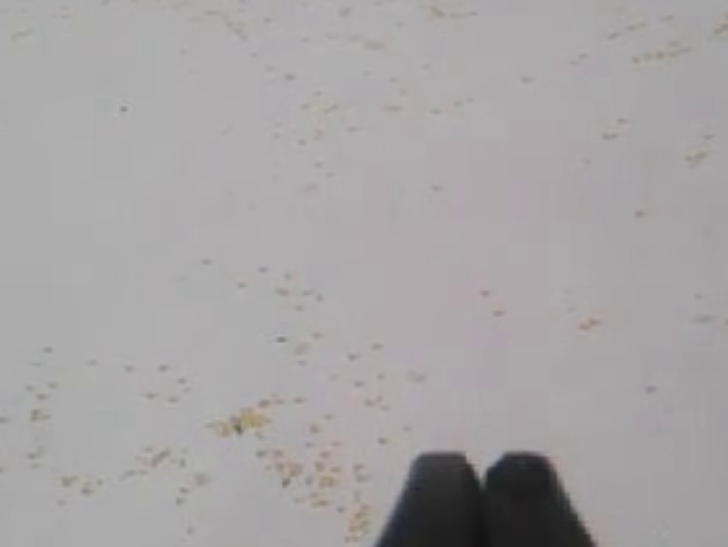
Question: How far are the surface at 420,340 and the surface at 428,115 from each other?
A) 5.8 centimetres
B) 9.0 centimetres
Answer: B)

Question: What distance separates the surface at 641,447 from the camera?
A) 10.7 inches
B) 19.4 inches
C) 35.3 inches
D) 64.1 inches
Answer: A)

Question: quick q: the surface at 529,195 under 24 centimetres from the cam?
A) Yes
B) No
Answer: B)

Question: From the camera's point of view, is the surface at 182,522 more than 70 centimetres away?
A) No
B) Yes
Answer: A)

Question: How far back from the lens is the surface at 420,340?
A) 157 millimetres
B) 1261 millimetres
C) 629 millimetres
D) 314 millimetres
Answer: D)

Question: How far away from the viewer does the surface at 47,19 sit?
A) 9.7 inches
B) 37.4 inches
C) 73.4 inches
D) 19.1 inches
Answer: D)

